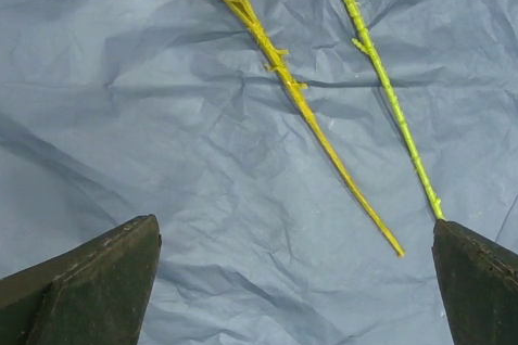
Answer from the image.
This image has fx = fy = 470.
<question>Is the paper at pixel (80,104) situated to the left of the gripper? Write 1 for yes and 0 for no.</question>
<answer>1</answer>
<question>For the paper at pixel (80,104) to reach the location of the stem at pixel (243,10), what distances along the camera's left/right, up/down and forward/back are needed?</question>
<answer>right: 9.8 cm, up: 5.5 cm and back: 0.3 cm</answer>
